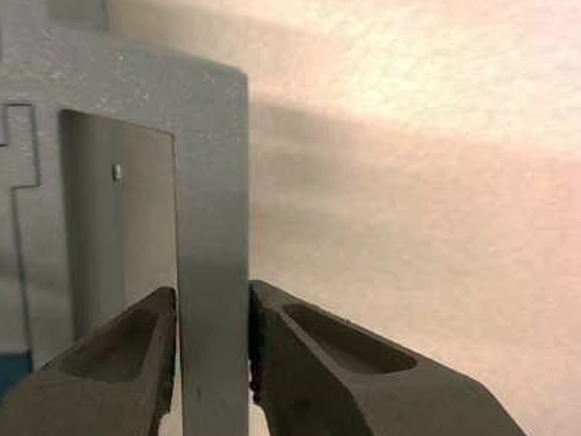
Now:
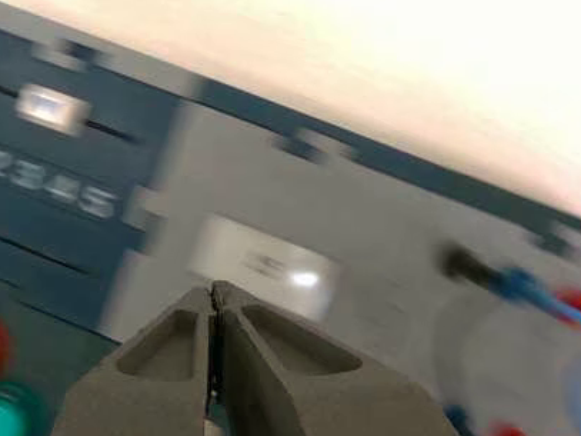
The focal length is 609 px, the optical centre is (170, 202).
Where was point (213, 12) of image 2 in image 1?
out of view
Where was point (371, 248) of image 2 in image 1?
out of view
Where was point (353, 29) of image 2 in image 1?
out of view
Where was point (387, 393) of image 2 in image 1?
on the gripper
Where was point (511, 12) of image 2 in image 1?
out of view
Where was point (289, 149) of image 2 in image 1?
out of view
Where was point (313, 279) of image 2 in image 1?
out of view
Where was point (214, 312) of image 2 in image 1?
on the gripper
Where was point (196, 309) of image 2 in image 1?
on the gripper
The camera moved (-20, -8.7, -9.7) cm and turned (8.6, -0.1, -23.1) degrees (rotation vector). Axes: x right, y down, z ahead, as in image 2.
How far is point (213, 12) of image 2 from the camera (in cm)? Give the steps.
Same point in image 1: out of view, so can't triangulate
Depth by eye ≈ 32.1 cm
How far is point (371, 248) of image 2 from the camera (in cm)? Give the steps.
Same point in image 1: out of view, so can't triangulate
Depth by eye ≈ 22.7 cm
